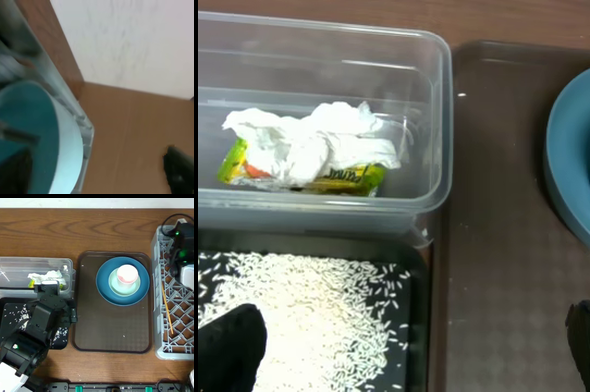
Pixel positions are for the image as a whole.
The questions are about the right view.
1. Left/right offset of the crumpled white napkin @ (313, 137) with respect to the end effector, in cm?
Left by 7.8 centimeters
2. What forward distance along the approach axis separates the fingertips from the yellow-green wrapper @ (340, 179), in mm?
Approx. 185 millimeters
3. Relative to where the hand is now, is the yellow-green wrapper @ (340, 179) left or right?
Left
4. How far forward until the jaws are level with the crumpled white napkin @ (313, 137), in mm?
Approx. 197 millimeters
